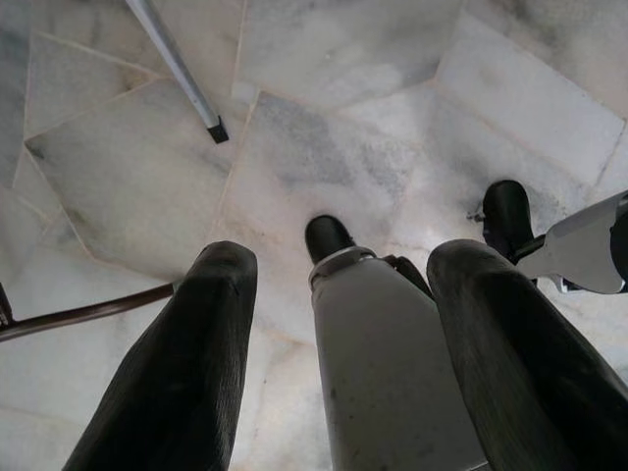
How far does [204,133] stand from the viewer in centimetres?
61.9

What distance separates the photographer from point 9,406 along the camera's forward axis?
0.664 metres

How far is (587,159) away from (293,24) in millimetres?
510

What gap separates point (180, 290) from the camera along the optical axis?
0.241 feet

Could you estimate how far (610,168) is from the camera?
635 mm

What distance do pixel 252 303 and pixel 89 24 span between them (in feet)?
2.285

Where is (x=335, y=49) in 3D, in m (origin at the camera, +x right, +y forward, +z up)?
(0.026, 0.609, 0.287)

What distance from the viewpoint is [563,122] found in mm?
625

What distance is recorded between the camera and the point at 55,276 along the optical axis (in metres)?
0.644

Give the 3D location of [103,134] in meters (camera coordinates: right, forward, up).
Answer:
(-0.337, 0.619, 0.158)

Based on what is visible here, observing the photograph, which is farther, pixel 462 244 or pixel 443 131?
pixel 443 131

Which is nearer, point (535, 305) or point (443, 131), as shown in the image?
point (535, 305)

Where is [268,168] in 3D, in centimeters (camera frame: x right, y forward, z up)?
(-7.9, 62.6, 10.6)

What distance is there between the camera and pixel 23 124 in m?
0.617

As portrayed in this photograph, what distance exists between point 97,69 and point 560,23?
2.360ft

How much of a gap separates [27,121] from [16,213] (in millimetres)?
148

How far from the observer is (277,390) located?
0.664 metres

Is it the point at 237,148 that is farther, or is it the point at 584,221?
the point at 237,148

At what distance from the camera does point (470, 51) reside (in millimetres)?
612

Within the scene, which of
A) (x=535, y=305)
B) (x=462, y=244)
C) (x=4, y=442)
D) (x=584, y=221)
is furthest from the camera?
(x=4, y=442)

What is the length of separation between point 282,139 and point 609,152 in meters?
0.524

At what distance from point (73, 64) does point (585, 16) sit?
0.794m

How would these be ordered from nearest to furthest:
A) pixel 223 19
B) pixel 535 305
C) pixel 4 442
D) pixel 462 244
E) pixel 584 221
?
1. pixel 535 305
2. pixel 462 244
3. pixel 584 221
4. pixel 223 19
5. pixel 4 442
